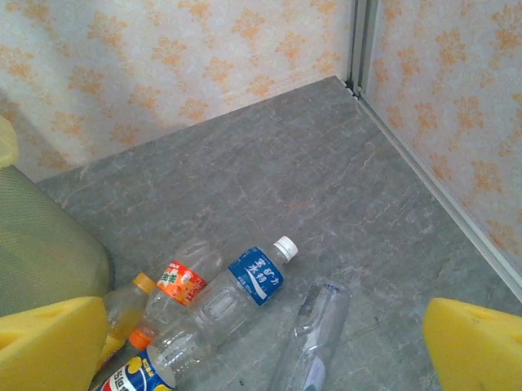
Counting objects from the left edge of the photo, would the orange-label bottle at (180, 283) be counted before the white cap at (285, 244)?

yes

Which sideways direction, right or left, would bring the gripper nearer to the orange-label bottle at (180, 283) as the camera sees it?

left

